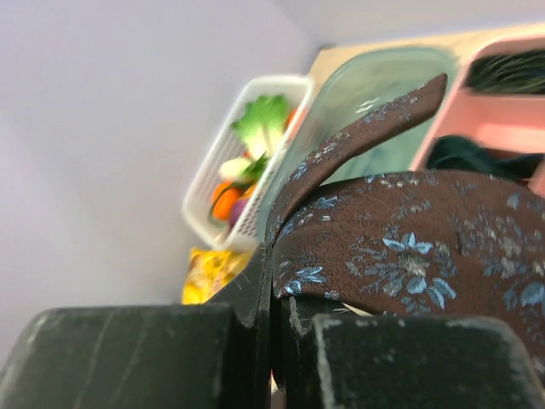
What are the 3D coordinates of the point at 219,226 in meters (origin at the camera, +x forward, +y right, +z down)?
(0.713, -0.127, 0.035)

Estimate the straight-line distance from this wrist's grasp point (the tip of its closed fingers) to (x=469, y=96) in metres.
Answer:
0.35

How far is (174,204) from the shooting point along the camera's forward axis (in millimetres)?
768

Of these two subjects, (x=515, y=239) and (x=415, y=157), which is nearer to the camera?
(x=515, y=239)

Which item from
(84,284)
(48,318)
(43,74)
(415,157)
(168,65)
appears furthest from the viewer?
(84,284)

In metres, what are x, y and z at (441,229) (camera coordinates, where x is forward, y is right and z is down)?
(0.110, 0.053, 0.007)

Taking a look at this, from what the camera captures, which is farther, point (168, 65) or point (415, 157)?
point (168, 65)

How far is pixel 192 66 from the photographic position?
69.1cm

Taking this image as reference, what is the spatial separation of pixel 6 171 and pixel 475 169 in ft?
2.41

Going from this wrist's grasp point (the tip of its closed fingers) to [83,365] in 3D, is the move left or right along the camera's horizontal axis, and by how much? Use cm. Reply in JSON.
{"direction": "left", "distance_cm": 1.7}

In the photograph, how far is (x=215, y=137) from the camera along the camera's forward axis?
763 mm

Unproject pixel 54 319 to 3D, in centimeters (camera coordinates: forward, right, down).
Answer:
(3.3, -2.3, 1.1)

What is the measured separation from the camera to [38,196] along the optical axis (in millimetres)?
629

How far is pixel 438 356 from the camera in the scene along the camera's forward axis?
0.102 ft

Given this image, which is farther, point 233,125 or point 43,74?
point 233,125

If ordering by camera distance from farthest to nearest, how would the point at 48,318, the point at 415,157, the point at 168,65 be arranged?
the point at 168,65
the point at 415,157
the point at 48,318

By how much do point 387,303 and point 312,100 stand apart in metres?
0.52

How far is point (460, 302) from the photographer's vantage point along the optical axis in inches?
3.94

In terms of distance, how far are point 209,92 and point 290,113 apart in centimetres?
19.0

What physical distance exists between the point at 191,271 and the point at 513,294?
0.72 metres

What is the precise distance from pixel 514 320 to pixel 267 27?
78.2cm

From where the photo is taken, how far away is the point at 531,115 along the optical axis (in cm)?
34.9

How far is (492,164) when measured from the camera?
32.1 centimetres

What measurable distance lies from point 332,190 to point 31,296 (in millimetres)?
782

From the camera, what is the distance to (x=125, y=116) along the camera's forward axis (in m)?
0.66

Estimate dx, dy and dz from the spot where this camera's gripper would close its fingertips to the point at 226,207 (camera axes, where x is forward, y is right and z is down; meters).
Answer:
(0.575, -0.113, -0.023)

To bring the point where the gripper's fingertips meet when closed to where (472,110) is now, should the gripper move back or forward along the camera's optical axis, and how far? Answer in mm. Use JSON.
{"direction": "forward", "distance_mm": 241}
